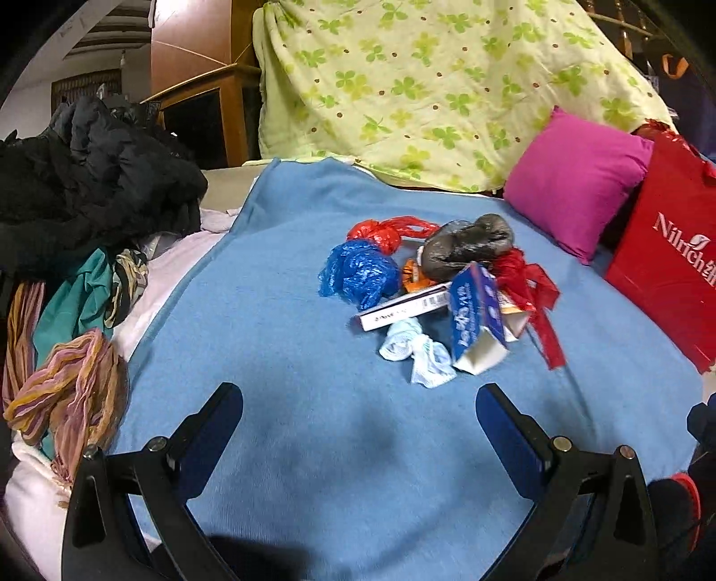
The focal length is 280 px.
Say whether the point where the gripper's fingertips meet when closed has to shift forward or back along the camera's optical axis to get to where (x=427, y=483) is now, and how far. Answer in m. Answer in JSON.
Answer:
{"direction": "forward", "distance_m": 0.048}

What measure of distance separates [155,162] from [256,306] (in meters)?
0.348

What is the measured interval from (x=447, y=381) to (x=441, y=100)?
0.976 metres

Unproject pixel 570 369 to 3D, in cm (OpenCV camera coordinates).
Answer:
(24.2, 7.0, 23.8)

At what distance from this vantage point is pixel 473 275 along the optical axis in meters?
0.234

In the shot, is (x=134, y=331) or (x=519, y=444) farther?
(x=134, y=331)

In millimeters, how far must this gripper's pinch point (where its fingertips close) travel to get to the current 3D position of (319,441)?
114

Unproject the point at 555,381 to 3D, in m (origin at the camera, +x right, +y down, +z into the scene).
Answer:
(0.212, 0.079, 0.230)

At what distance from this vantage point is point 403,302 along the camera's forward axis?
286 mm

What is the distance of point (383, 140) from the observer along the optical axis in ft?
2.503

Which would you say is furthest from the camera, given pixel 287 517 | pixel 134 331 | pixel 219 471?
pixel 134 331

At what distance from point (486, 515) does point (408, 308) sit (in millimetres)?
214

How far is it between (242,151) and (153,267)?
0.591 meters

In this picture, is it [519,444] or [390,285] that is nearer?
[519,444]

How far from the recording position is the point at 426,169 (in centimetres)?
77.7

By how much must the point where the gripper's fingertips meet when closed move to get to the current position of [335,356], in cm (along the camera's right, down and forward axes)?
(-2.1, 1.4, 14.5)

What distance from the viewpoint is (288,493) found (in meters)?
0.174

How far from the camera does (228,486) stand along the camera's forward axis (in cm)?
17.3

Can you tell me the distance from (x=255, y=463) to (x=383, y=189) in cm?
64.5

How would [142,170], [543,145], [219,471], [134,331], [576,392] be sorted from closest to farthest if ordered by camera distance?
[219,471] → [576,392] → [134,331] → [142,170] → [543,145]

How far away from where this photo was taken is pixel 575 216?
1.353 feet

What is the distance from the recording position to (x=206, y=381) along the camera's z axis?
0.248 meters

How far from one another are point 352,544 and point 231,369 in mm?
204

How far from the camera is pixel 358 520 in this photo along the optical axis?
0.522ft

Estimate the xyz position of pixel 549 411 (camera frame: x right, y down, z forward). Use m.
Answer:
(0.188, 0.102, 0.207)

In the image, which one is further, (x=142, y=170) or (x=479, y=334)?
(x=142, y=170)

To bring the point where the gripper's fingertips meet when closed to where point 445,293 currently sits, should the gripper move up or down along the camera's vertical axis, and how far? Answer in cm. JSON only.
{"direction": "up", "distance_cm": 5.0}
